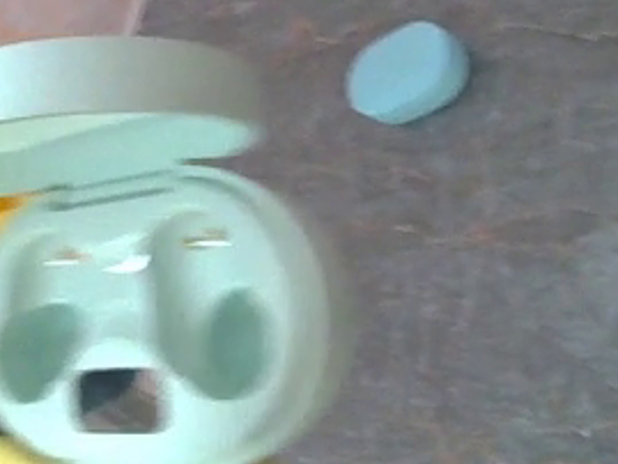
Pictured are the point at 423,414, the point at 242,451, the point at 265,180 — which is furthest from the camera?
the point at 265,180

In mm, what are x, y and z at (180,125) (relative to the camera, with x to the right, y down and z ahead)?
(-16, -13, 107)

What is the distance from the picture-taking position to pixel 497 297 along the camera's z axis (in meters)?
0.41

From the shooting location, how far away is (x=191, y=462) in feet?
0.37

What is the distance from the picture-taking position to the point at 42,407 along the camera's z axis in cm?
12.3

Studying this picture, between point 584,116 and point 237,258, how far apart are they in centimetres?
31.6

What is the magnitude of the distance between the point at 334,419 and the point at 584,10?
0.741 ft

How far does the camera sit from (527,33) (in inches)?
16.82

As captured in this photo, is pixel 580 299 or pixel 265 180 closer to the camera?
pixel 580 299

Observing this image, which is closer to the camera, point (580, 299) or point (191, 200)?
point (191, 200)

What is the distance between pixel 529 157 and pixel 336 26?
0.497 feet

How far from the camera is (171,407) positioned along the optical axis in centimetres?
11.3

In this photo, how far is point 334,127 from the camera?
49.6 centimetres

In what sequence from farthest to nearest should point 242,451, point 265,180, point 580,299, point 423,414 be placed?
point 265,180, point 423,414, point 580,299, point 242,451

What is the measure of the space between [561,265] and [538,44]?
0.340 ft

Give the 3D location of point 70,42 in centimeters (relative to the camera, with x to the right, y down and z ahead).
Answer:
(-2.5, -2.0, 9.1)

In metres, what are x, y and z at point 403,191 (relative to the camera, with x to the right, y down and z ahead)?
(0.046, -0.021, 0.458)

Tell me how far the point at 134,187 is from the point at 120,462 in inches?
1.46

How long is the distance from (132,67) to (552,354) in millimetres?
326

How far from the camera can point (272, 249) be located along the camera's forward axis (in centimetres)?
11.3

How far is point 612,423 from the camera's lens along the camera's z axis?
36.8 cm

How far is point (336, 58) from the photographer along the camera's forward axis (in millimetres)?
506

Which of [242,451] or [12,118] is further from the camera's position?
[242,451]
